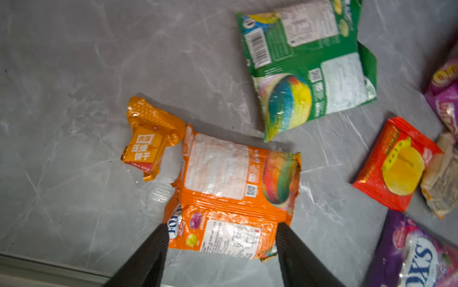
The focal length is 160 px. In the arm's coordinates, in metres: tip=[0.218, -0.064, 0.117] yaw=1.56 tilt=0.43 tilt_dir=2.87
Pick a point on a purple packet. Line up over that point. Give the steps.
Purple packet: at (414, 261)
Going straight down, the gripper lands at: (213, 190)
Gap right in the image ≈ 0.255 m
Gap up in the image ≈ -0.097 m
Image right, in the arm's axes = (cos(yaw), sin(yaw)) = (cos(1.56), sin(1.56)) = (0.011, 1.000)
Image up, in the arm's axes = (-sin(yaw), cos(yaw)) = (-1.000, 0.011)
Move = gap right * image right + gap up * image up = 0.255 * (0.011, 1.000) + (-0.097) * (-1.000, 0.011) = (0.100, 0.254) m
Target = tip + move = (0.218, -0.064) + (0.100, 0.254) = (0.318, 0.190) m
Length of the move = sqrt(0.100^2 + 0.254^2) = 0.273 m
Lined up before the move (within 0.02 m)? 0.273 >= 0.02, so no
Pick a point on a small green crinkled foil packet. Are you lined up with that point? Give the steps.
Small green crinkled foil packet: at (312, 69)
Going straight down, the gripper lands at: (213, 190)
Gap right in the image ≈ 0.109 m
Gap up in the image ≈ 0.120 m
Image right, in the arm's axes = (cos(yaw), sin(yaw)) = (cos(1.56), sin(1.56)) = (0.011, 1.000)
Image up, in the arm's axes = (-sin(yaw), cos(yaw)) = (-1.000, 0.011)
Move = gap right * image right + gap up * image up = 0.109 * (0.011, 1.000) + 0.120 * (-1.000, 0.011) = (-0.119, 0.110) m
Target = tip + move = (0.218, -0.064) + (-0.119, 0.110) = (0.099, 0.046) m
Length of the move = sqrt((-0.119)^2 + 0.110^2) = 0.162 m
Lined up (within 0.02 m)? 0.162 >= 0.02, so no
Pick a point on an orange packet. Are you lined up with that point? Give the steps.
Orange packet: at (158, 129)
Going straight down, the gripper lands at: (213, 190)
Gap right in the image ≈ -0.060 m
Gap up in the image ≈ 0.059 m
Image right, in the arm's axes = (cos(yaw), sin(yaw)) = (cos(1.56), sin(1.56)) = (0.011, 1.000)
Image up, in the arm's axes = (-sin(yaw), cos(yaw)) = (-1.000, 0.011)
Move = gap right * image right + gap up * image up = -0.060 * (0.011, 1.000) + 0.059 * (-1.000, 0.011) = (-0.060, -0.059) m
Target = tip + move = (0.218, -0.064) + (-0.060, -0.059) = (0.158, -0.123) m
Length of the move = sqrt((-0.060)^2 + (-0.059)^2) = 0.084 m
Lined up (within 0.02 m)? 0.084 >= 0.02, so no
